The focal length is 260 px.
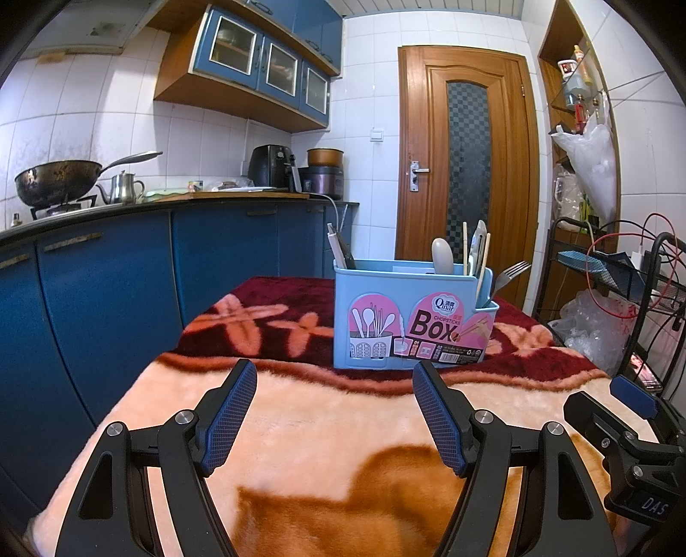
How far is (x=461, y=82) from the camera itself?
1.061 meters

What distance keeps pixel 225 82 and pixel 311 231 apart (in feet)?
2.676

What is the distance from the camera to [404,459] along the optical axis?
0.158 meters

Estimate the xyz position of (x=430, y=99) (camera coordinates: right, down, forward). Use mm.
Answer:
(534, -1118, 1157)

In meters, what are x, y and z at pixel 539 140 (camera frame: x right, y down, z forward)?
(1.179, -0.892, 1.009)

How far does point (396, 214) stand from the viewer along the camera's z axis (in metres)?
1.518

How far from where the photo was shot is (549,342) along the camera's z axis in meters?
0.321

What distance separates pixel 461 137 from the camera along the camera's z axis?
1.192 meters

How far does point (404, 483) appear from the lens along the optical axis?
0.137 metres

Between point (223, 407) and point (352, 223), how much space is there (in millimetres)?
1670

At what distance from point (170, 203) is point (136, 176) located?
54.7cm

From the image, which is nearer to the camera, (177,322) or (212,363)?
(212,363)

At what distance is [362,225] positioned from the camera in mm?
1656

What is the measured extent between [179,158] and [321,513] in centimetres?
134.7

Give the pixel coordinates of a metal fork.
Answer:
(510, 274)

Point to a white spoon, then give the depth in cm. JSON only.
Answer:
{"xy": [443, 256], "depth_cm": 29.4}

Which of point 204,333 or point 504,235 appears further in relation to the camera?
point 504,235

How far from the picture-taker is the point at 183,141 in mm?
945

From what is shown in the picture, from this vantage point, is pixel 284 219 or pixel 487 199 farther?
pixel 487 199
